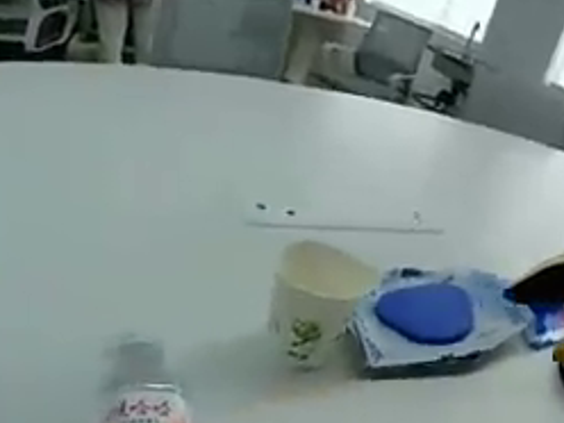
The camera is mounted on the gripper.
| the blue tissue pack at x=430, y=321 z-depth | 43 centimetres |
| required jaw opening for the paper cup | 6 centimetres |
| the blue tissue pack at x=430, y=321 ↔ the paper cup at x=324, y=299 distance | 16 centimetres |
| est. length of the paper cup | 8 centimetres |
